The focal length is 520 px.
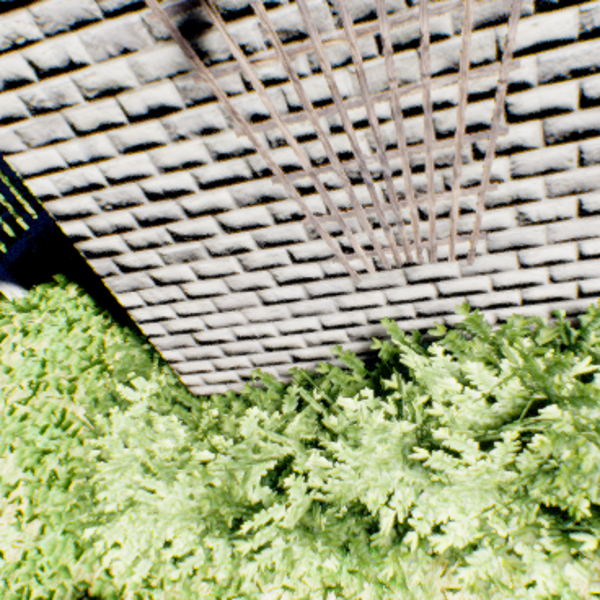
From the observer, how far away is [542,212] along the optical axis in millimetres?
2090

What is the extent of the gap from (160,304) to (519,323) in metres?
1.84

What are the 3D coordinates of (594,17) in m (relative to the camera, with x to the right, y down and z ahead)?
(0.94, -0.89, 1.60)

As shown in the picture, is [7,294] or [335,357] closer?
[335,357]

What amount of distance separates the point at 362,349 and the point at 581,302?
44.7 inches

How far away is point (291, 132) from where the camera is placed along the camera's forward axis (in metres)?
2.05

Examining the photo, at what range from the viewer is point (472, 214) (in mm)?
2159

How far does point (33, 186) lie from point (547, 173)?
87.2 inches

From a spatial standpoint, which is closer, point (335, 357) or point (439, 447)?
point (439, 447)

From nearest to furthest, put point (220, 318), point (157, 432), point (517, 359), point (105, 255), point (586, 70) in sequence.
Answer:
point (586, 70) < point (517, 359) < point (105, 255) < point (220, 318) < point (157, 432)

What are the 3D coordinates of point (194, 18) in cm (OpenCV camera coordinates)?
(-35, -95, 186)

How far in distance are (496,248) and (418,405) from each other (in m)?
0.79

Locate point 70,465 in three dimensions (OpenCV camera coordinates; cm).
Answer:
(-178, 132, 427)

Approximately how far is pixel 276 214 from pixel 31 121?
1.04 metres

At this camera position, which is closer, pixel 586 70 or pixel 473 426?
pixel 586 70

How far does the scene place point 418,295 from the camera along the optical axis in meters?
2.52

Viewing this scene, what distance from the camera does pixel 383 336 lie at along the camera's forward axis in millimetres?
2764

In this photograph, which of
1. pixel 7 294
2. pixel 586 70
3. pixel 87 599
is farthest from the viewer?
pixel 7 294

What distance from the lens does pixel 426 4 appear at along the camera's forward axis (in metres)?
1.65

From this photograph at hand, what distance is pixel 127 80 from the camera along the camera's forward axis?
81.0 inches

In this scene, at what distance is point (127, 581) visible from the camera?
3.52 meters

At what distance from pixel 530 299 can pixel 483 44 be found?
120 cm

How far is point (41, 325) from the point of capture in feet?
18.0
